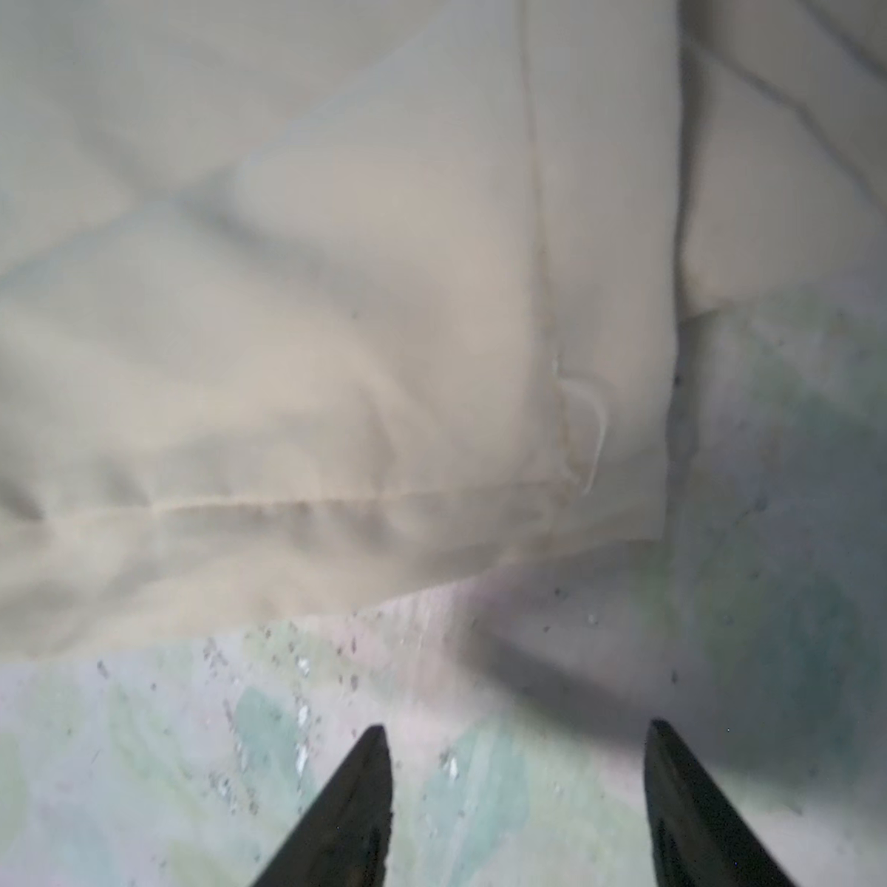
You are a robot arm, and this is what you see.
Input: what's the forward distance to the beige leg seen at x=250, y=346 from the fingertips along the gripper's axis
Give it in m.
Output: Still 0.037 meters.
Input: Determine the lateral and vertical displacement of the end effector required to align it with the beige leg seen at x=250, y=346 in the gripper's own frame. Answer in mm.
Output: Move the gripper 50 millimeters to the left and 61 millimeters up.
